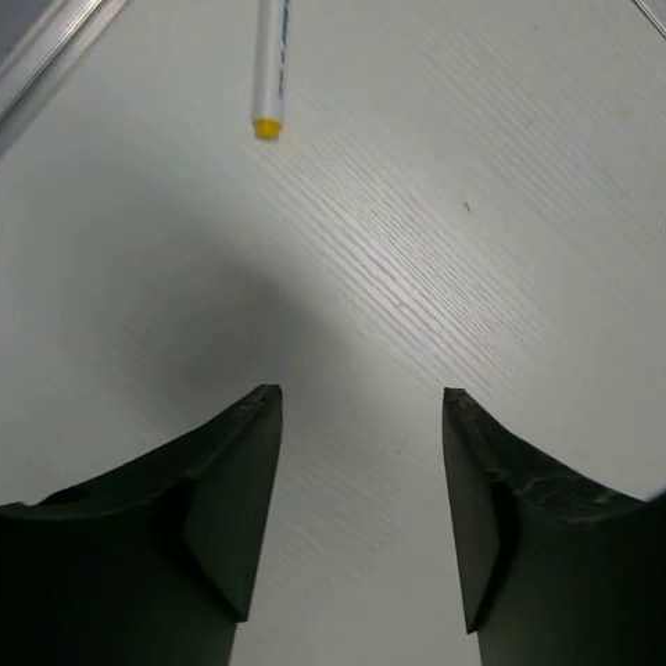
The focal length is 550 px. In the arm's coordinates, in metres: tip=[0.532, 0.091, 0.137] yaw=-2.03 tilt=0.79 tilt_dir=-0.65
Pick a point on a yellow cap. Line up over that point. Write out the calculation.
Yellow cap: pixel (268, 128)
Spot straight below the gripper: (324, 345)
Offset right in the image: about -0.024 m
Offset up in the image: about 0.100 m
Image right, in the arm's axes = (cos(yaw), sin(yaw)) = (cos(-2.03), sin(-2.03)) = (-0.443, -0.896)
Image up, in the arm's axes = (-sin(yaw), cos(yaw)) = (0.896, -0.443)
Move = offset right * image right + offset up * image up = -0.024 * (-0.443, -0.896) + 0.100 * (0.896, -0.443) = (0.100, -0.023) m
New position = tip + move = (0.532, 0.091) + (0.100, -0.023) = (0.632, 0.068) m
Distance to move = sqrt(0.100^2 + (-0.023)^2) = 0.103 m
Already lined up (within 0.02 m)? 0.103 >= 0.02, so no
